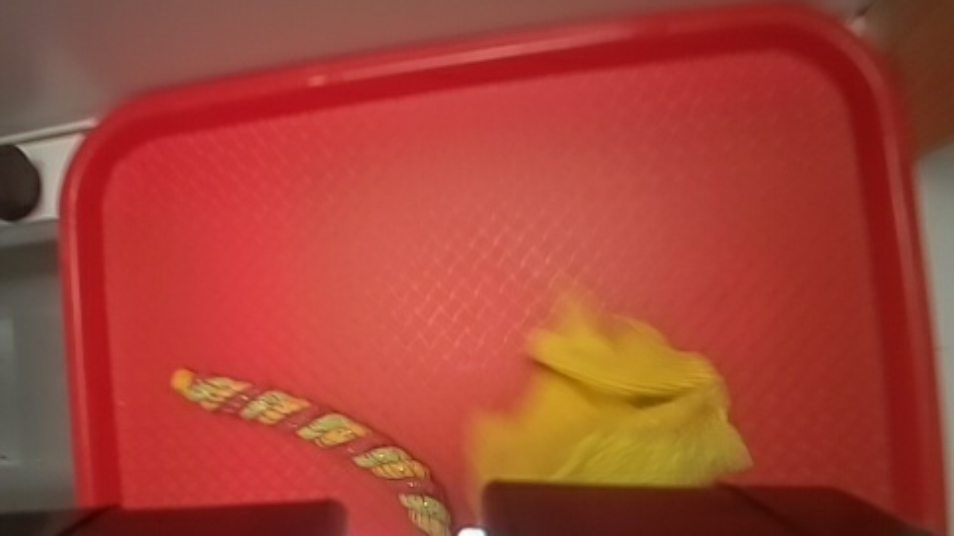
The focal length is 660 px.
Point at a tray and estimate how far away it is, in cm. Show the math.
Location: (381, 221)
Edge pixels: (72, 384), (920, 266)
Size in pixels = √((920 - 72)² + (384 - 266)²) = 856 px
Real size ≈ 39.3 cm
Distance = focal length · real size / size in pixels = 660 · 39.3 / 856 = 30.3 cm
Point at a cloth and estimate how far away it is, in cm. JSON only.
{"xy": [619, 411], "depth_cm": 29.0}
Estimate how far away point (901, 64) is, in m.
0.257
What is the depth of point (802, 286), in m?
0.285
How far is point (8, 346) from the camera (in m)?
0.361
